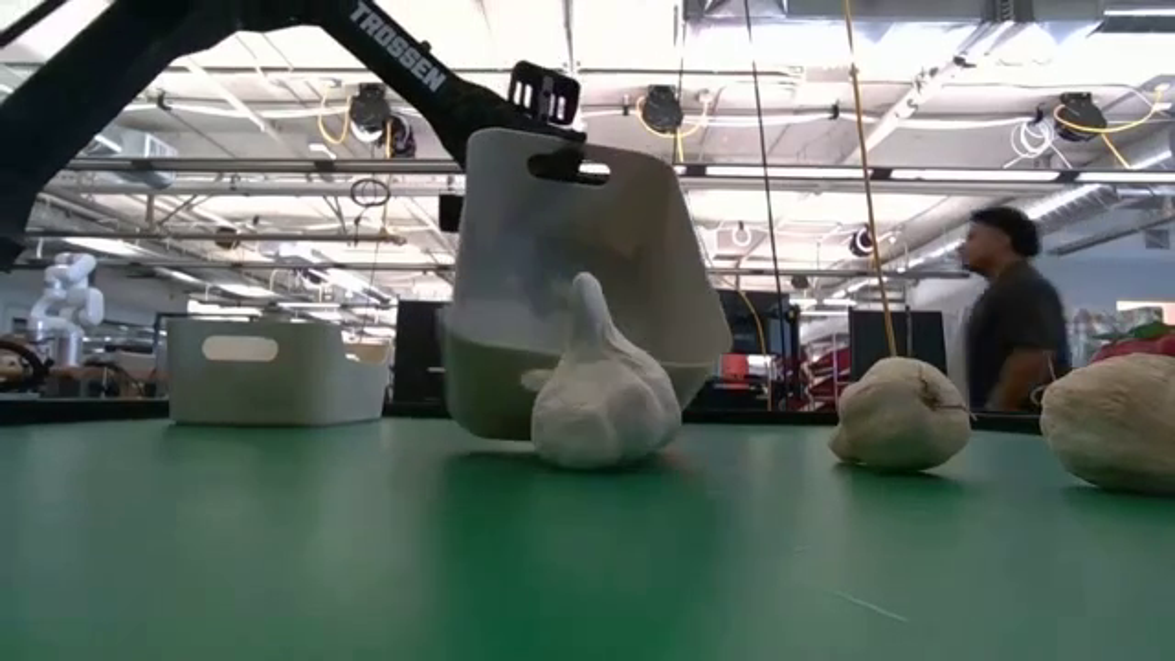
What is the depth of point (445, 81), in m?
0.532
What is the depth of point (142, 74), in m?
0.450
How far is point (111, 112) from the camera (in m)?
0.447
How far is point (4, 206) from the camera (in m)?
0.400
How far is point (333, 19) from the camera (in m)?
0.499
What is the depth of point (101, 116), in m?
0.440
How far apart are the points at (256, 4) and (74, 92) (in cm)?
17.3
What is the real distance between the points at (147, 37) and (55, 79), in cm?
6.6
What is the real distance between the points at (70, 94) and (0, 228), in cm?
10.2
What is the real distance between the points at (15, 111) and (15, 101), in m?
0.006
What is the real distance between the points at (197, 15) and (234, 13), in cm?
4.2
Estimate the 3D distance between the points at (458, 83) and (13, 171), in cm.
32.0
